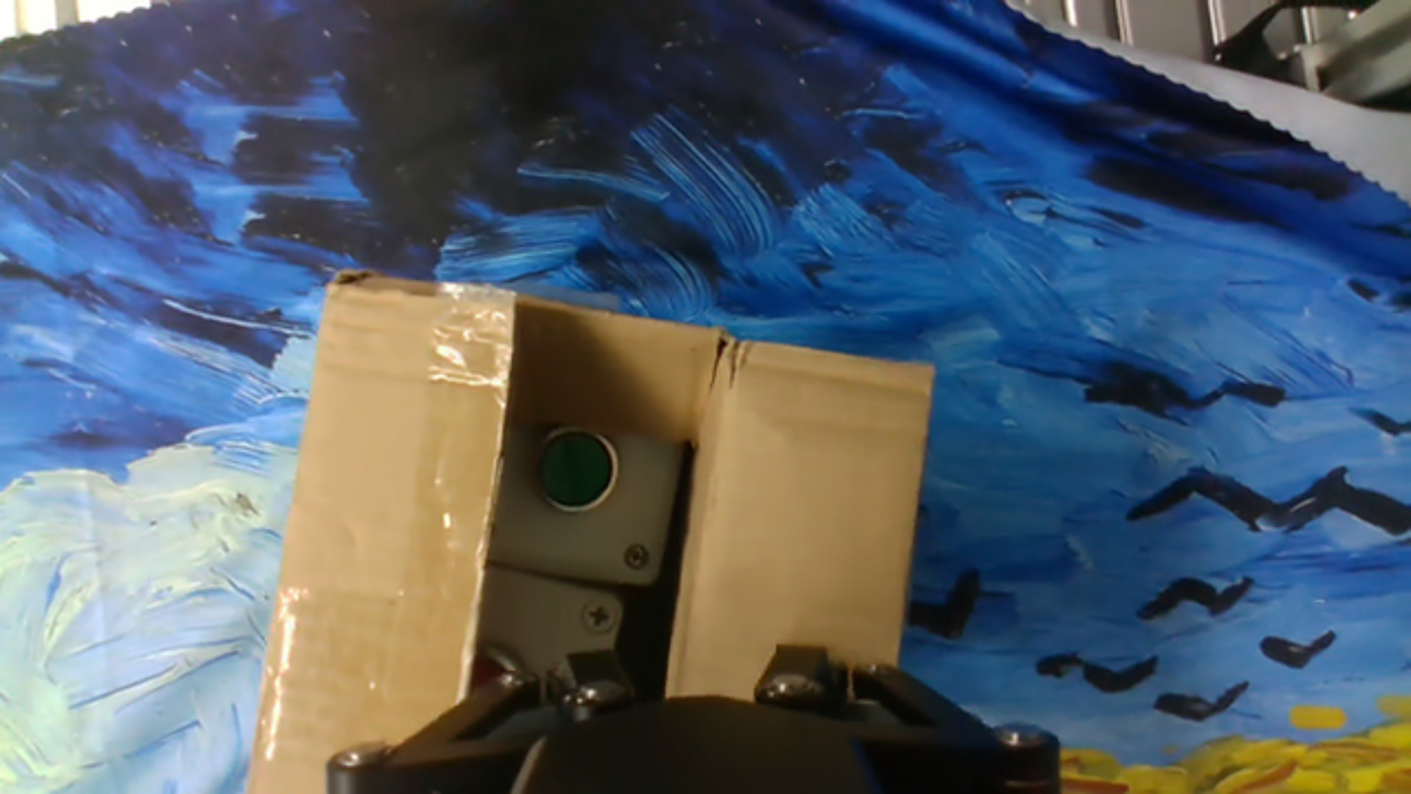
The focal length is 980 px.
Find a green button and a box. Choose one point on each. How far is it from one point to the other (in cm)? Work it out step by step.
Green button: at (576, 462), depth: about 32.3 cm
Box: at (453, 360), depth: about 26.3 cm
Gap across the image: about 4.0 cm
Depth gap = 32.3 - 26.3 = 6.0 cm
Distance = sqrt(gap across the image^2 + depth gap^2) = sqrt(4.0^2 + 6.0^2) = 7.2 cm
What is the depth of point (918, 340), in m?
0.413
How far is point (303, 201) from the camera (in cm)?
40.9
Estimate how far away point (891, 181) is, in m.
0.416
